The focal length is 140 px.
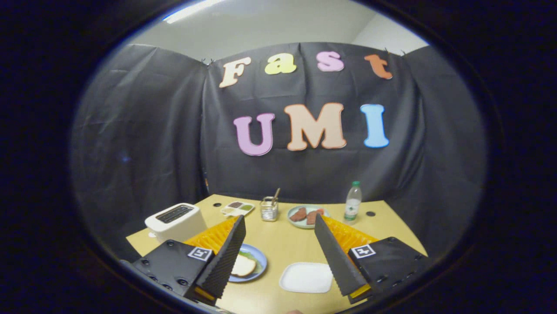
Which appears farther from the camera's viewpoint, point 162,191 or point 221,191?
point 221,191

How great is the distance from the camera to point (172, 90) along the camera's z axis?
2.360 feet

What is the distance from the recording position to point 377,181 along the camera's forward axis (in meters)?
0.701

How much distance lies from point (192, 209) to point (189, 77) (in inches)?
48.58

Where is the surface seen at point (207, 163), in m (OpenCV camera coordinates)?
(-0.583, 0.012, 1.011)

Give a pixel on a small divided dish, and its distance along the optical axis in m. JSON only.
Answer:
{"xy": [238, 208], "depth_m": 0.701}

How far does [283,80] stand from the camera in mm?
779

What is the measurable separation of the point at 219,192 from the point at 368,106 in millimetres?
1253

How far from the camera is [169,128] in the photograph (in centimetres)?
74.7

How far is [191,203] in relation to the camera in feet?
2.916

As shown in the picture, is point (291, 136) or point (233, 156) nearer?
point (291, 136)

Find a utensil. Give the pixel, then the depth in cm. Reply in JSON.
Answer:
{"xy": [270, 208], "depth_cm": 61.2}

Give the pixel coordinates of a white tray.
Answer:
(307,277)

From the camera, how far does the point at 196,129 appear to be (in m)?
0.988

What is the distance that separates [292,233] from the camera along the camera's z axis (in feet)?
1.695

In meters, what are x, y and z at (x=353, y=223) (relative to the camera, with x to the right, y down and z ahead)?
(0.305, 0.299, 0.506)

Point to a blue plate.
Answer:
(261, 269)

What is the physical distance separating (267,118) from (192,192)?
2.734 feet

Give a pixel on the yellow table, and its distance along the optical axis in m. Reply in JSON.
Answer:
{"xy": [283, 244], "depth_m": 0.441}

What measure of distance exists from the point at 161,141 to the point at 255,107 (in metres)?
0.700

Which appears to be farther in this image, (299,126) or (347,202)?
(299,126)

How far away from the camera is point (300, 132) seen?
2.644 feet

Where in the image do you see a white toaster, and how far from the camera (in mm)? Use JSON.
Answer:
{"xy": [176, 221], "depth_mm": 308}
